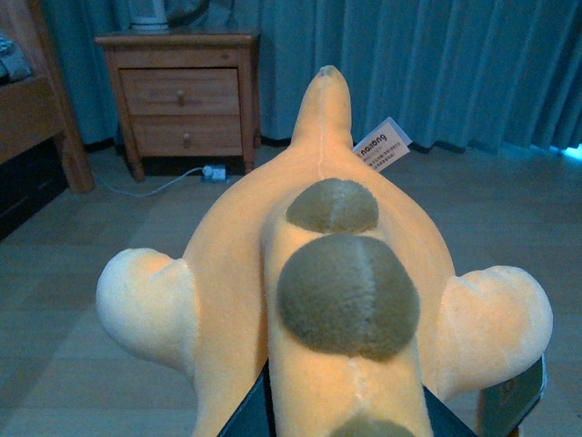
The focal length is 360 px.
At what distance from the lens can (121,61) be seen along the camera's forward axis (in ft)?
3.92

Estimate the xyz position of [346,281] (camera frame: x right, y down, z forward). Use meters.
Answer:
(0.010, 0.010, 0.063)

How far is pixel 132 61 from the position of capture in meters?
1.20

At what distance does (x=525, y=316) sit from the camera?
5.36 inches

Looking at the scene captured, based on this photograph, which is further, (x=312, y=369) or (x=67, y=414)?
(x=67, y=414)

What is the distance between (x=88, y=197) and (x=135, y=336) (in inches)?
52.78

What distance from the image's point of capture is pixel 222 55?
1199mm

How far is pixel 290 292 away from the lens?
68 mm

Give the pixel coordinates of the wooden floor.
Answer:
(510, 208)

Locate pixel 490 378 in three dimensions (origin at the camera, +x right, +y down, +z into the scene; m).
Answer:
(0.075, 0.059, 0.135)

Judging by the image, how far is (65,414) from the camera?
0.64 metres

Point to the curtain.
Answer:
[455, 64]

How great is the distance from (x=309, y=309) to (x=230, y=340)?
0.07m

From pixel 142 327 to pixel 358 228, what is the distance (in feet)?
0.32

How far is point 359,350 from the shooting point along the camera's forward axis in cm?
6.3

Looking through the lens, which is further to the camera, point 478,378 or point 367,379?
point 478,378

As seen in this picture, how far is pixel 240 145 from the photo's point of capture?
4.483 feet

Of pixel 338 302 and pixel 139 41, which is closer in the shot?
pixel 338 302

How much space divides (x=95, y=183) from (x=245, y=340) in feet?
4.79
